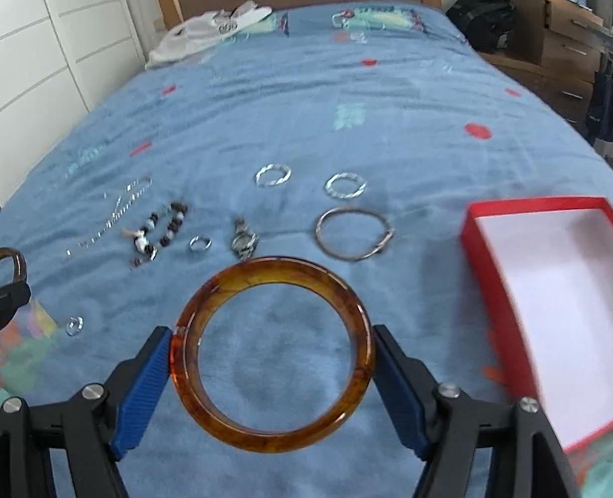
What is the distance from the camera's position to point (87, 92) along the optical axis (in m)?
1.10

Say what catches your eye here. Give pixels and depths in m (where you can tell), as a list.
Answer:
- amber bangle [275, 439]
- metal watch [244, 240]: 0.283 m
- small band [200, 243]
- thin wire bangle [352, 233]

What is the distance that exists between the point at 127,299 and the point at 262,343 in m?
0.14

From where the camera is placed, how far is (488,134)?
377mm

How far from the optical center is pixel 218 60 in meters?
0.87

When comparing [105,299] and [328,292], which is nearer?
[328,292]

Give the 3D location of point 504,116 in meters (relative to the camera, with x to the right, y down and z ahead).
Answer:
(0.359, -0.229, 0.422)

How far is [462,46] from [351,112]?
2.788 ft

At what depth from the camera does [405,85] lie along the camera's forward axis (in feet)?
1.70

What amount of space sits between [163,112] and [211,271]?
0.49 m

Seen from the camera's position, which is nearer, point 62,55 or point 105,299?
point 105,299

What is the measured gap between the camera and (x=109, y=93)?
1264 mm

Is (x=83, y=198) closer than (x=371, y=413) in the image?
No

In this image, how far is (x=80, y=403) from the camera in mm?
56

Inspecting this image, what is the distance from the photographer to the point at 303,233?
280 millimetres

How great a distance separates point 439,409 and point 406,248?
193 mm

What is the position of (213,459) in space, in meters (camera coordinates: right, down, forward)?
(-0.056, 0.138, 0.158)

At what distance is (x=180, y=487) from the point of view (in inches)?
5.65
